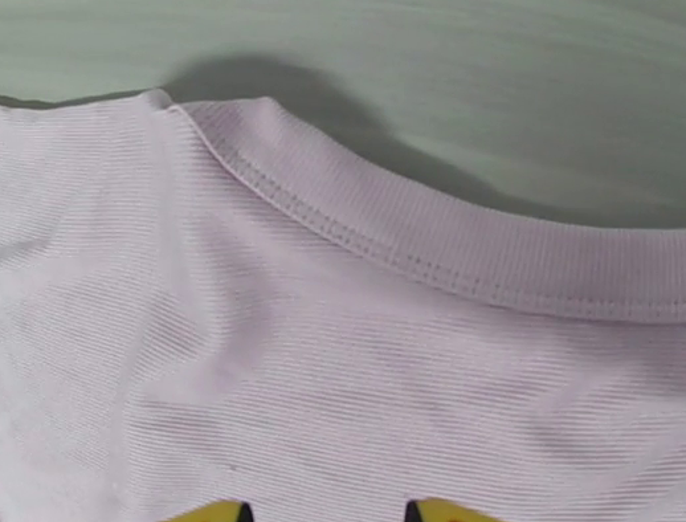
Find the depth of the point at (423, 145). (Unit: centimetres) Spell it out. Sixteen centimetres.
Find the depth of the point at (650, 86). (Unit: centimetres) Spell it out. Fourteen centimetres.
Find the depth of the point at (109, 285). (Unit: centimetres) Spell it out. Nineteen centimetres.
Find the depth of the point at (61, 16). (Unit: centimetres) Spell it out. Twenty-one centimetres.
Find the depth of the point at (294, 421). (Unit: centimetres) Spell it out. Seventeen centimetres.
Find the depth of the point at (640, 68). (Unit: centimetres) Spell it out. Fourteen centimetres.
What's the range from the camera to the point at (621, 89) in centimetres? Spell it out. Fourteen centimetres.
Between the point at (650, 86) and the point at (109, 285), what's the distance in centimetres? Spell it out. Nineteen centimetres.
